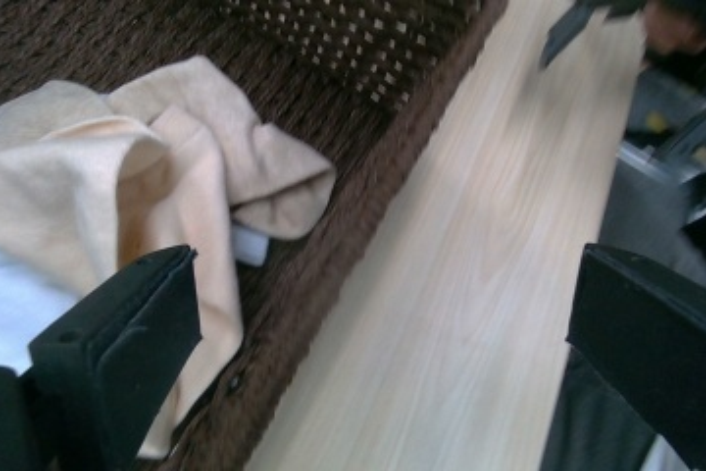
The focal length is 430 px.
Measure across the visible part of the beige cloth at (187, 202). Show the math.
True size ≈ 12.5 cm
Opposite edges: (72, 288), (282, 133)
Size in pixels = √((282 - 72)² + (288 - 133)²) = 261 px
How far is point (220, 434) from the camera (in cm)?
11.6
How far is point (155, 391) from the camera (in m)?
0.076
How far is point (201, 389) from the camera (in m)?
0.172
